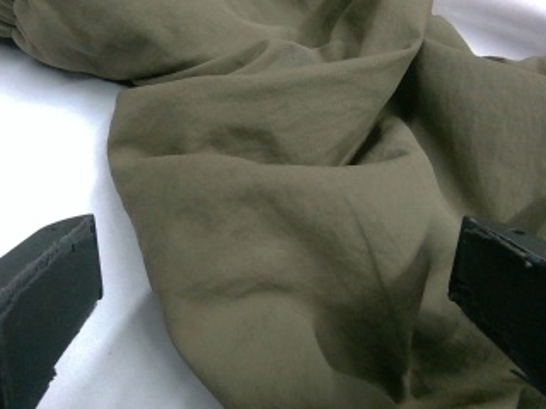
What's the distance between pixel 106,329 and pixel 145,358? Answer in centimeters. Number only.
1.8
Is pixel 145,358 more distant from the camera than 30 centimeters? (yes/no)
no
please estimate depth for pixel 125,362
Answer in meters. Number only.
0.123
